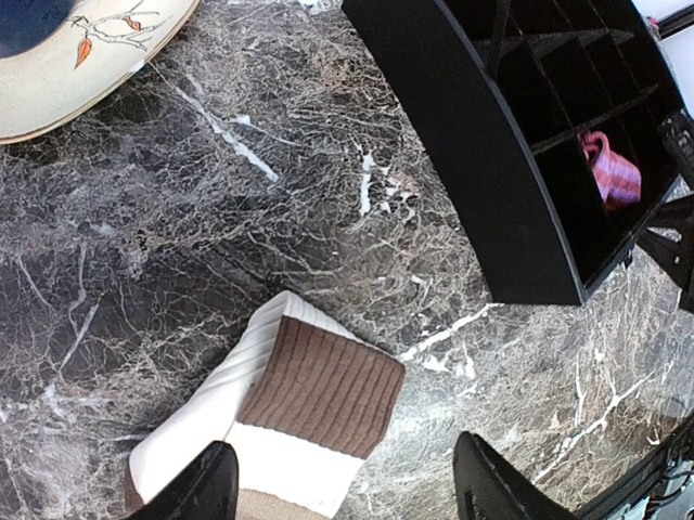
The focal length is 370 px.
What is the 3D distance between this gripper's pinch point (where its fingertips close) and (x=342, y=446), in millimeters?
113

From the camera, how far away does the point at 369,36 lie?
21.9cm

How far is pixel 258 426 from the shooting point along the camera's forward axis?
0.178m

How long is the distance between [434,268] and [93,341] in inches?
8.08

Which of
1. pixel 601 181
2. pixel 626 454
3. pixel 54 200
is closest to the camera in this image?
pixel 54 200

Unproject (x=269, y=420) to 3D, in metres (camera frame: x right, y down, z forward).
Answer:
(-0.035, 0.082, 0.178)

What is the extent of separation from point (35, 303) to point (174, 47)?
0.172 m

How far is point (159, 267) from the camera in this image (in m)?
0.182

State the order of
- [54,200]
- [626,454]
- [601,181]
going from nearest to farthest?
[54,200], [601,181], [626,454]

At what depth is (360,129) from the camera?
0.222 meters

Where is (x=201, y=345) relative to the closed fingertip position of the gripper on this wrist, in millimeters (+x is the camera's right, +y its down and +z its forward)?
(-75, -7, 95)

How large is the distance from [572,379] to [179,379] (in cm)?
30.2

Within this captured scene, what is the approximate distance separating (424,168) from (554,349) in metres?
0.179

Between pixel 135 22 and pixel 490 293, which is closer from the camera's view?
pixel 135 22

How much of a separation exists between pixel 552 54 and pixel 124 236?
330 mm

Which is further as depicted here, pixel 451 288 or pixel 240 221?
pixel 451 288

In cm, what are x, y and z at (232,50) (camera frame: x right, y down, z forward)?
(-6.6, -13.2, 20.0)

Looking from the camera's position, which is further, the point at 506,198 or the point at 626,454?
the point at 626,454

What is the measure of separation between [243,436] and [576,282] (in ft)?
0.637

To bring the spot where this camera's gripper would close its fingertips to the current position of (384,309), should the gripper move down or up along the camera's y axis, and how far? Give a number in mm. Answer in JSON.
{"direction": "up", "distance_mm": 24}

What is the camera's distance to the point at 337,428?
0.187 meters

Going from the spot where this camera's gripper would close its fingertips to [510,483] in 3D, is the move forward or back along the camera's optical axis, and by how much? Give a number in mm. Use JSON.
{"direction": "back", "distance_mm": 30}

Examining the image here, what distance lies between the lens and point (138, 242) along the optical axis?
0.179 meters

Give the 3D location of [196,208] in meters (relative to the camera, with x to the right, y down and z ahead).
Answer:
(-0.076, -0.029, 0.190)

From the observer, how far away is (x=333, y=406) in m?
0.186

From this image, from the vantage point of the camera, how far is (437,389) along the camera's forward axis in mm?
225

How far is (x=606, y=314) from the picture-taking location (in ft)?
0.941
